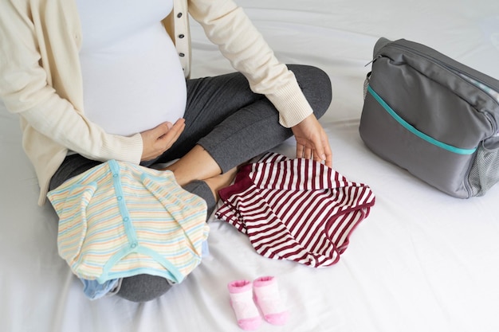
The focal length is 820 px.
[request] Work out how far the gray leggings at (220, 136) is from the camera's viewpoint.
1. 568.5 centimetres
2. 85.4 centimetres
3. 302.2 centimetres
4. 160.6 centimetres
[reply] 4
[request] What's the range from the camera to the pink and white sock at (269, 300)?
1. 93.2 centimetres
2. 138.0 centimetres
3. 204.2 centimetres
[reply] 2
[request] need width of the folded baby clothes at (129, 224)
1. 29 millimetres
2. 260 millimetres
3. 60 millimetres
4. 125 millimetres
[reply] 2
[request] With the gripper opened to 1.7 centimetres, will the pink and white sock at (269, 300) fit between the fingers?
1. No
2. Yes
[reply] 1
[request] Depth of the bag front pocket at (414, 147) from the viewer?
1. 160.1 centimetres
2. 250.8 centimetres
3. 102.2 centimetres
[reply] 1
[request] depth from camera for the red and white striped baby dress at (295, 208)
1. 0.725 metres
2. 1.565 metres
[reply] 2
